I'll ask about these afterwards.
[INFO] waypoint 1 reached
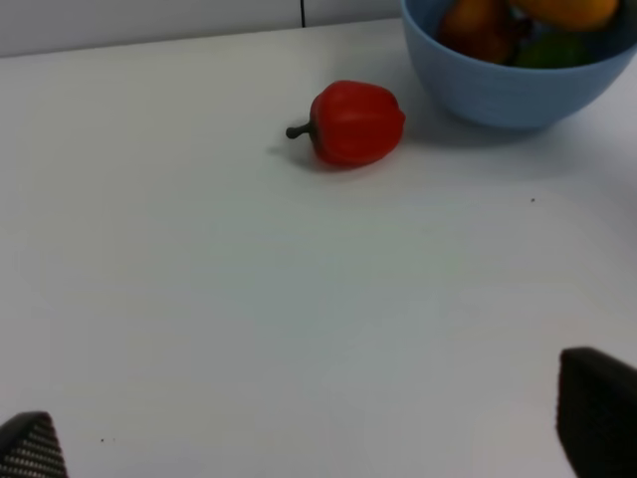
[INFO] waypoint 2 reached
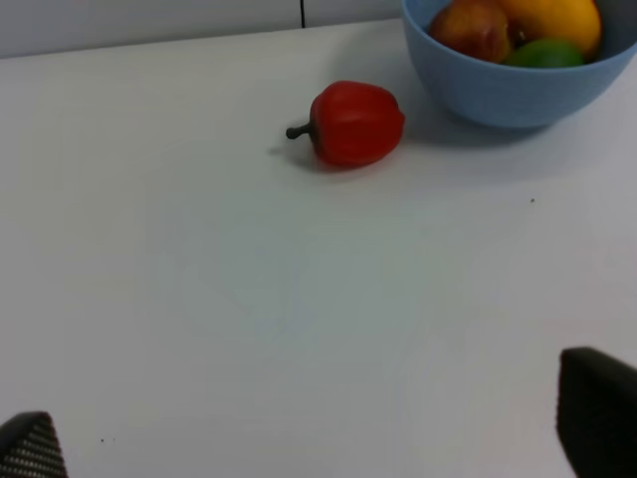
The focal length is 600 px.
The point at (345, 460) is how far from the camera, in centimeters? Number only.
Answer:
35.2
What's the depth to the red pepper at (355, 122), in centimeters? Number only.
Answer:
47.4
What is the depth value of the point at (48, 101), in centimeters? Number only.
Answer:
56.7
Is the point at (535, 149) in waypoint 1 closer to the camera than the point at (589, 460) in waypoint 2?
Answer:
Nope.
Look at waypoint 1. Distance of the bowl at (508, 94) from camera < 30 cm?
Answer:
Nope.
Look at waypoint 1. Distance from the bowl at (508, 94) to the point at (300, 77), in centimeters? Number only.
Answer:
22.4
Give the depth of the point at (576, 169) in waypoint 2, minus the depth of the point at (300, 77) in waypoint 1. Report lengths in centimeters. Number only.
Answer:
-8.3
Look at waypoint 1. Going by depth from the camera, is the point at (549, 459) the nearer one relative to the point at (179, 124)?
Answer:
Yep.
